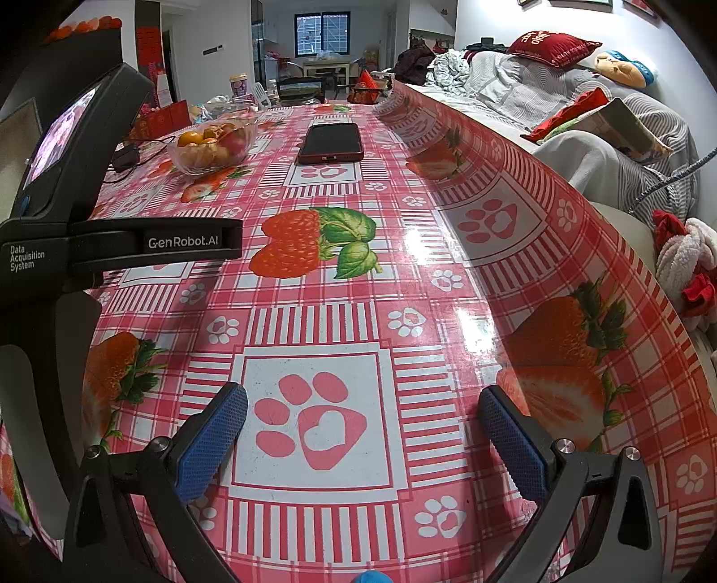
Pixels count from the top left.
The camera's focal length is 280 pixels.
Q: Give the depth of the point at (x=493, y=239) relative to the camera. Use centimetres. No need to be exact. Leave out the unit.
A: 17
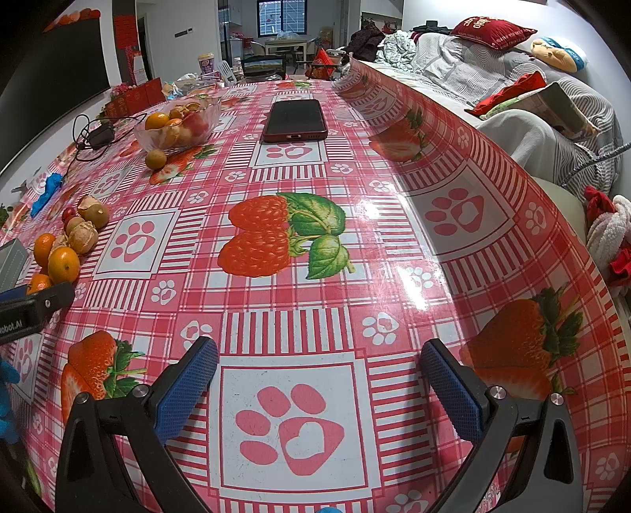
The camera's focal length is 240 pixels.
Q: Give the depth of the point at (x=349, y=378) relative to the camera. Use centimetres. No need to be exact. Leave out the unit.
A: 10
